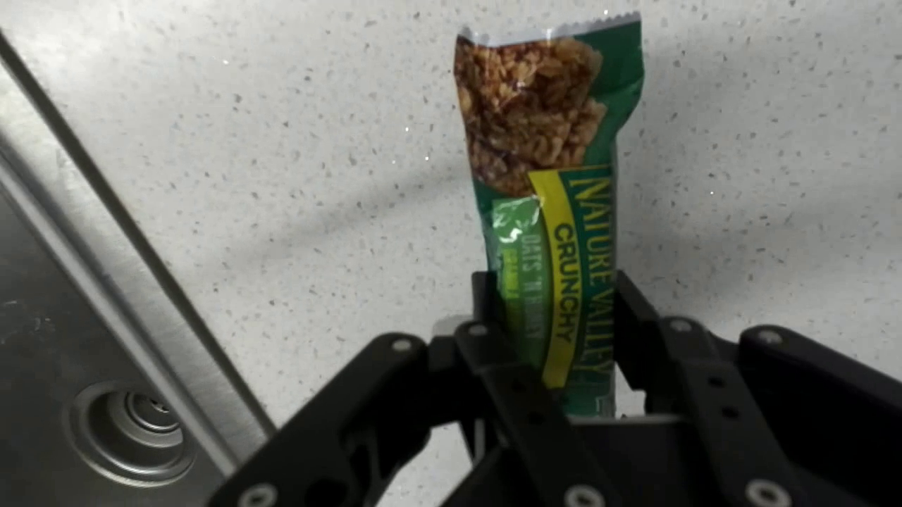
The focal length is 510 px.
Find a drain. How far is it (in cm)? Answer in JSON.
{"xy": [127, 435], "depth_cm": 48.7}
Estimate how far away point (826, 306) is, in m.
0.244
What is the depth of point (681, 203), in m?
0.227
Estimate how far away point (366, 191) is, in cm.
22.9
